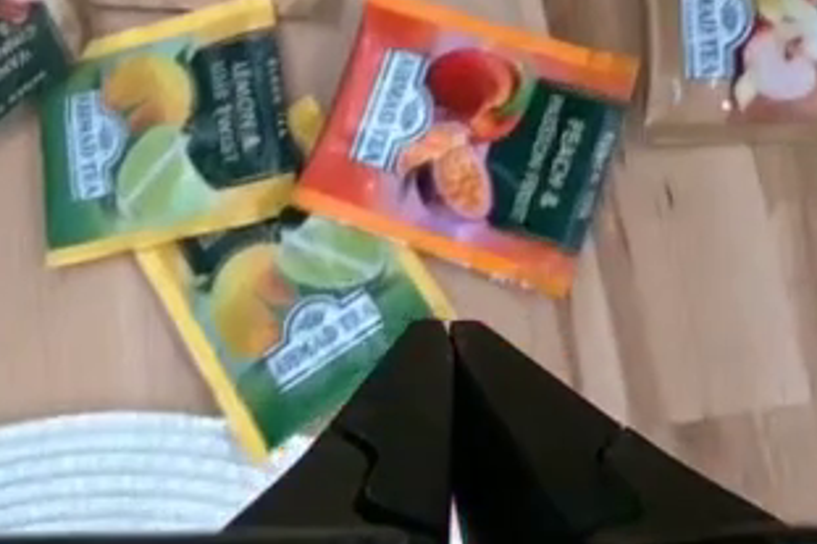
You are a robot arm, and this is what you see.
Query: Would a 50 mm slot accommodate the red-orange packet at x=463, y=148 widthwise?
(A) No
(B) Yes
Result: (A)
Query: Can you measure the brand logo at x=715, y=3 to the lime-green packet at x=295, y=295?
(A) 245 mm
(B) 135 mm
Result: (B)
